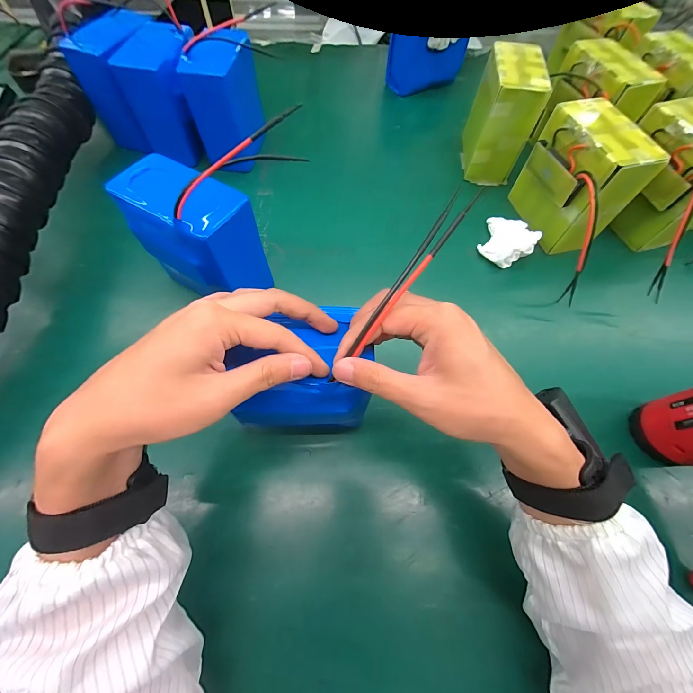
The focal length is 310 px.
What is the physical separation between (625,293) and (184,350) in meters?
0.604

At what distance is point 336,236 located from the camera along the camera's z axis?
52.1 cm

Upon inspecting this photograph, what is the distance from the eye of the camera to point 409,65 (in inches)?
24.83

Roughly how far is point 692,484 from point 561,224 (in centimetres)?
35.4

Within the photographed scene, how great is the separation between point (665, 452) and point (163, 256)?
1.947 ft

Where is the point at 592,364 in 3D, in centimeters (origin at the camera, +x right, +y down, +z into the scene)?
(31.9, 2.3, 39.8)

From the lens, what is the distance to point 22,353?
0.398 meters

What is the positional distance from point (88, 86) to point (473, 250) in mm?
653

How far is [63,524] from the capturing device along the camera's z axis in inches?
6.29

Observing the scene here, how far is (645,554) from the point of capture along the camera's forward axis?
0.600 ft

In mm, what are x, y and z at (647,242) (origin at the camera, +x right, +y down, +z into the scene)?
(458, -158, 468)

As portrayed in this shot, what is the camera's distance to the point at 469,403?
0.579ft

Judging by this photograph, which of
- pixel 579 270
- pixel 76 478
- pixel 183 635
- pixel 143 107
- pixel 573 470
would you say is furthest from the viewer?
pixel 143 107

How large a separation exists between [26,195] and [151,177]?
190mm

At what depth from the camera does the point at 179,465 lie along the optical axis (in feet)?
1.044

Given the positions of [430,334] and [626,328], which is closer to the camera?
[430,334]

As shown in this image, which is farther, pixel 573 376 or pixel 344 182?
pixel 344 182

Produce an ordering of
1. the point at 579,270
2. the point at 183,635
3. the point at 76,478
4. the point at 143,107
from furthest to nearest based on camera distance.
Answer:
the point at 143,107 → the point at 579,270 → the point at 183,635 → the point at 76,478

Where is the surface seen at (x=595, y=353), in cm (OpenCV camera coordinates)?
(32.8, 0.9, 40.4)

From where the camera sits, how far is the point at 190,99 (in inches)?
17.96

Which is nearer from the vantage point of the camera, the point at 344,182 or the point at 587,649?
the point at 587,649

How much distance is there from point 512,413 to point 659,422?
28.4cm

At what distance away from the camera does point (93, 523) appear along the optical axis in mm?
168
